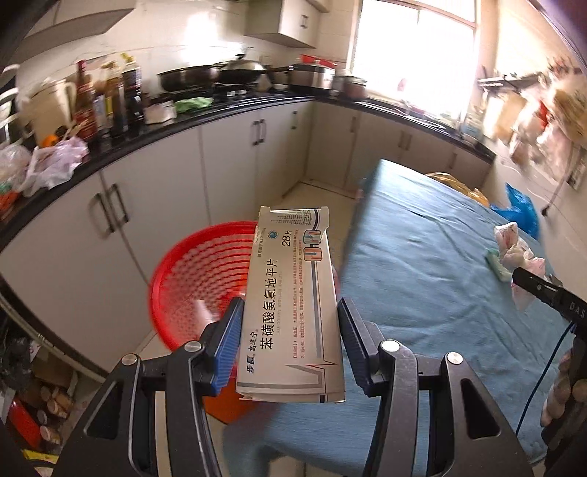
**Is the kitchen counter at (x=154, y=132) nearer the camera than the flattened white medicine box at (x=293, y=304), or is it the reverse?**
flattened white medicine box

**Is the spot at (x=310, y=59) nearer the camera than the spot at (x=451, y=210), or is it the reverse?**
spot at (x=451, y=210)

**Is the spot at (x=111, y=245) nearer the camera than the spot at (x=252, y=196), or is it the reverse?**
spot at (x=111, y=245)

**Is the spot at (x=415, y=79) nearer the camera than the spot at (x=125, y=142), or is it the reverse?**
spot at (x=125, y=142)

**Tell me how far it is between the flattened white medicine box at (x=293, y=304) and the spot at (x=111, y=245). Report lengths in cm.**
66.2

